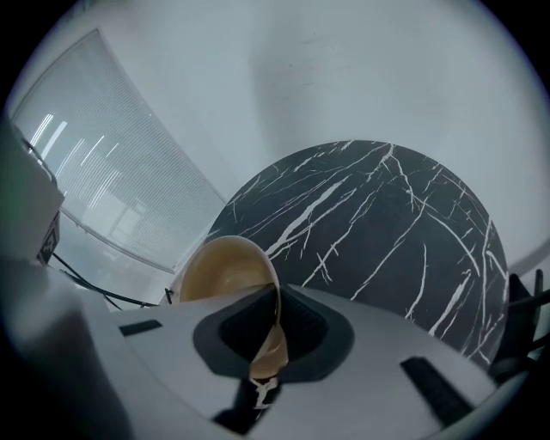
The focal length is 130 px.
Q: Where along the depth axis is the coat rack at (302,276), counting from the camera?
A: I can't answer that: there isn't a coat rack in the photo.
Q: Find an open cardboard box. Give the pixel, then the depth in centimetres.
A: I can't spot any open cardboard box.
Q: please estimate depth for the round black marble table at (378,224)
A: 21.4cm.
Q: what depth is the surface at (284,254) at
A: 25.1cm.
Q: does the surface at (185,261) exceed 80cm in distance from the camera
A: Yep.
